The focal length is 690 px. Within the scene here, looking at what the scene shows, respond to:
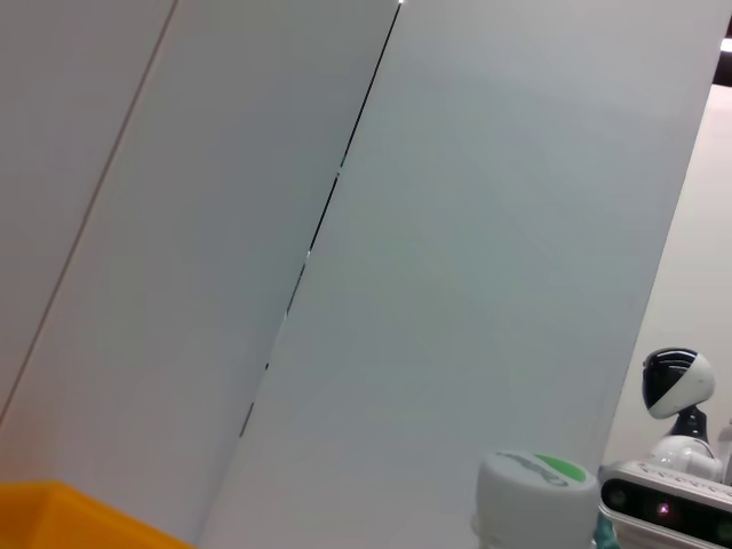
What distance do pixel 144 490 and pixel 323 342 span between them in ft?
0.873

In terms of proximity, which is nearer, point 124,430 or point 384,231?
point 124,430

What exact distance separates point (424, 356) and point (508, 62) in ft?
1.243

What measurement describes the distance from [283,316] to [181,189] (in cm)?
30.9

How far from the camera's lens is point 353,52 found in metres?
0.830

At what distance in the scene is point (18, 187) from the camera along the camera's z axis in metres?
0.429

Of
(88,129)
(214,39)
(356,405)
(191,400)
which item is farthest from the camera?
(356,405)

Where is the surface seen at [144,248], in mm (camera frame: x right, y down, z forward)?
(-172, -23, 566)

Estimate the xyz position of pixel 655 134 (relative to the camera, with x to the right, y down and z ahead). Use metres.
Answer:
(0.343, -0.165, 0.809)

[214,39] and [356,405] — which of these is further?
[356,405]

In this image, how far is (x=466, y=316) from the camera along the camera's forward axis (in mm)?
815

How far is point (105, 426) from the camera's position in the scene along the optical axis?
0.591 m

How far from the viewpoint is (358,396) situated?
82.5cm

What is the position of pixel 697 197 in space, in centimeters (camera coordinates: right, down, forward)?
(156.5, -37.1, 324.8)

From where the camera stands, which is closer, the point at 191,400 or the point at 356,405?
the point at 191,400

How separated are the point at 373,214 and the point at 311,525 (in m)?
0.377

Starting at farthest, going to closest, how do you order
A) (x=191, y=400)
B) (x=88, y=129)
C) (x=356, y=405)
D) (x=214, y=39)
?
(x=356, y=405) > (x=191, y=400) > (x=214, y=39) > (x=88, y=129)

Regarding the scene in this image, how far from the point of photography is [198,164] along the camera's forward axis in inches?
23.61

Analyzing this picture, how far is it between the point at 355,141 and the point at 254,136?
9.70 inches

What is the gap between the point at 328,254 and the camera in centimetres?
87.1

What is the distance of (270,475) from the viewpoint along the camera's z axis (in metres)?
0.829

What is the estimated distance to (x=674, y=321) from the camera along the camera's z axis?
305.3cm

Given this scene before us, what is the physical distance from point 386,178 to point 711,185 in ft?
9.527
